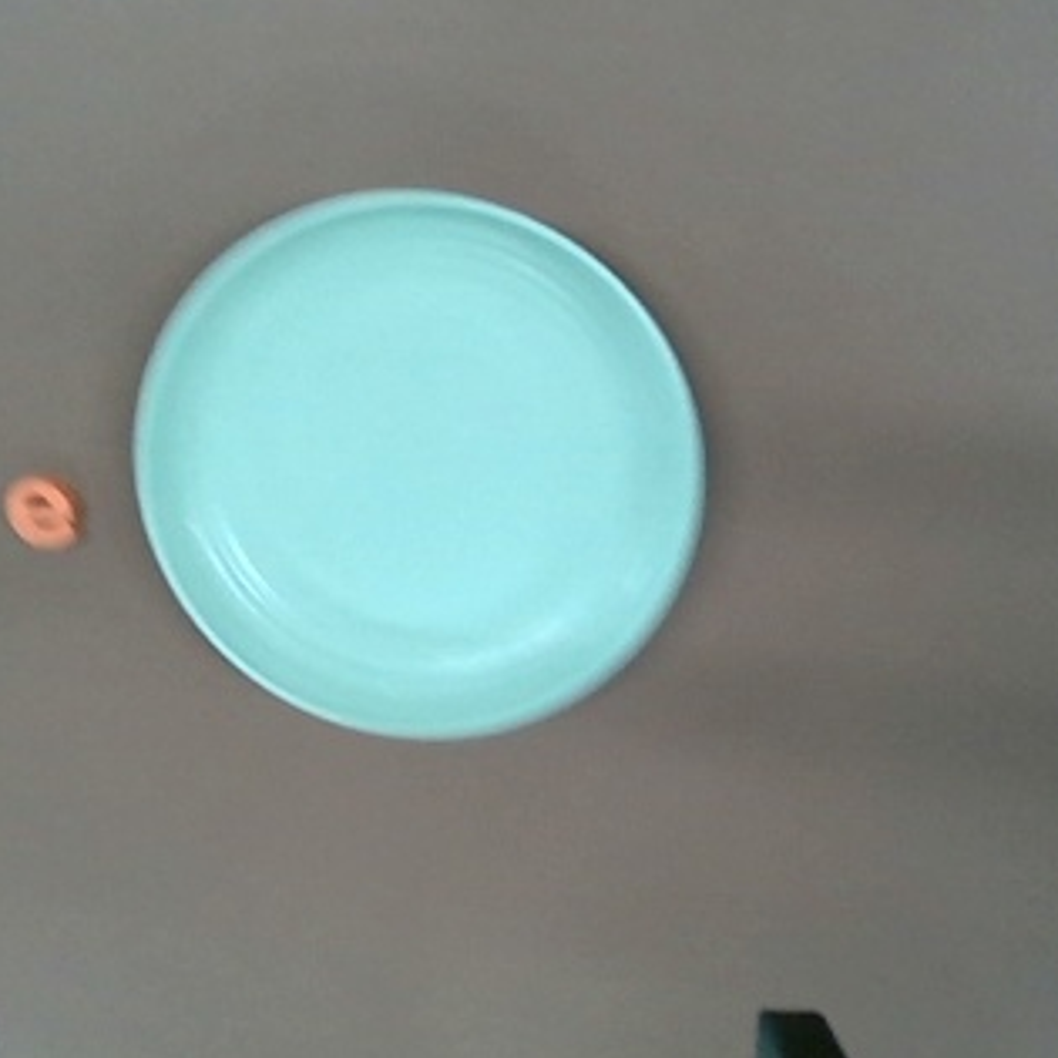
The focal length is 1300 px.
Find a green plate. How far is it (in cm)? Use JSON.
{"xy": [421, 441], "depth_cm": 47.3}
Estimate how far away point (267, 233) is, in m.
0.429
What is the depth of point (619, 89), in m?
0.431
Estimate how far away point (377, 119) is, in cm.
43.9
